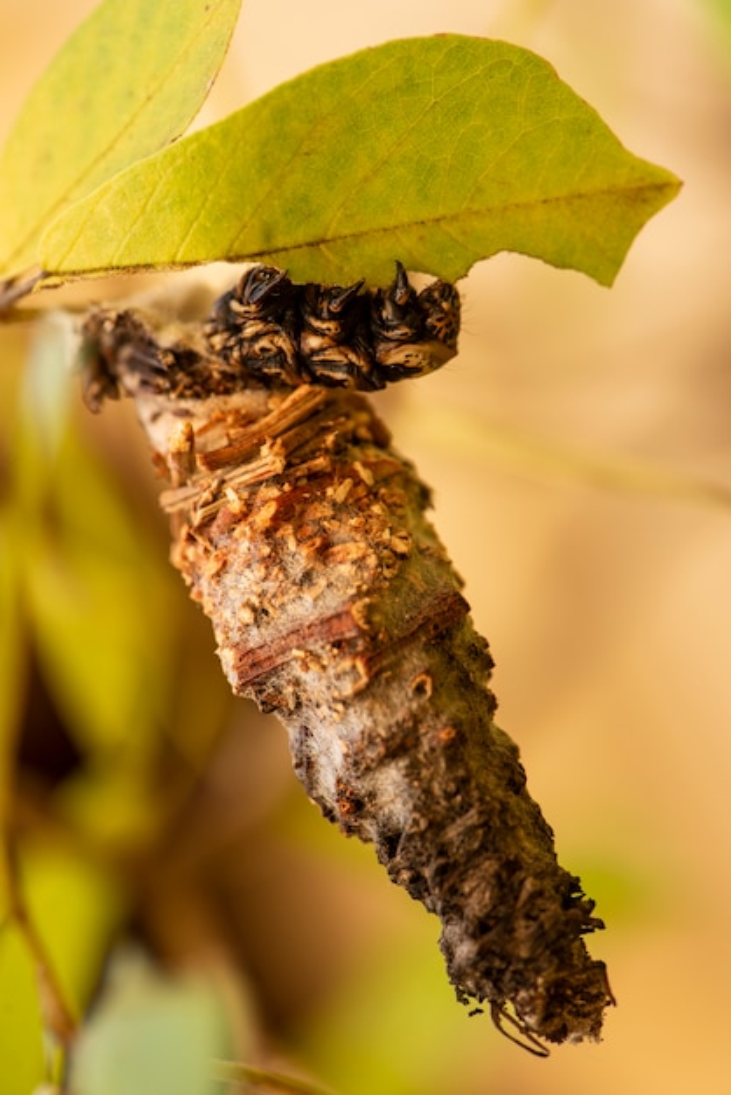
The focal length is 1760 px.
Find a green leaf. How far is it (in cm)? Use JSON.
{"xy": [383, 177], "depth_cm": 8.0}
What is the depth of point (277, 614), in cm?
8.1
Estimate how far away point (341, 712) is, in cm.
7.9
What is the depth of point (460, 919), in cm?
7.7
